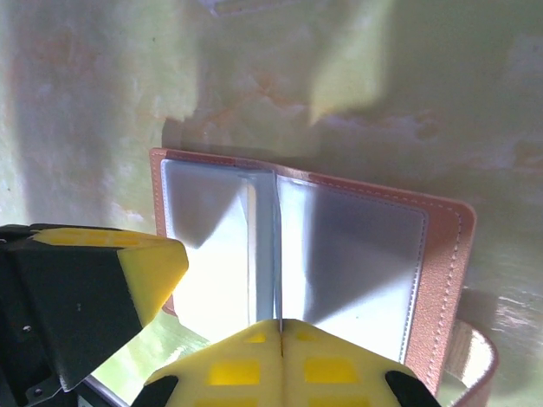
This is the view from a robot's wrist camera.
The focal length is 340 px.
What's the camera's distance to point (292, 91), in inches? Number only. 5.3
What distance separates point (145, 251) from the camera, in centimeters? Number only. 14.4
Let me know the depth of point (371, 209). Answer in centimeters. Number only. 12.1
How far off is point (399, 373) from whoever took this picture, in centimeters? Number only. 6.2
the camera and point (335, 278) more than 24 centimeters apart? Nope
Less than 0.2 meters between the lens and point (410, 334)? Yep
